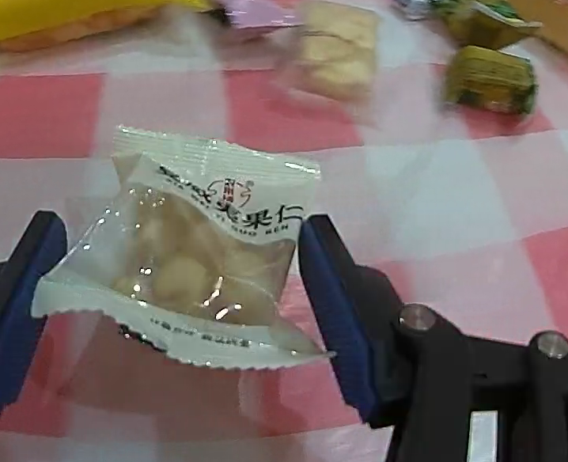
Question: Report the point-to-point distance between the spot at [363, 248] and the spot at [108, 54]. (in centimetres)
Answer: 15.2 cm

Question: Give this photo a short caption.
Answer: Gripper around a small snack packet

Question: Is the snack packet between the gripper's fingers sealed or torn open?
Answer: The packet looks sealed.

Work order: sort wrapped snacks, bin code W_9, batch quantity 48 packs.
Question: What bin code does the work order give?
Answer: The work order gives bin code W_9.

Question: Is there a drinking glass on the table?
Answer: No, there is no drinking glass in view.

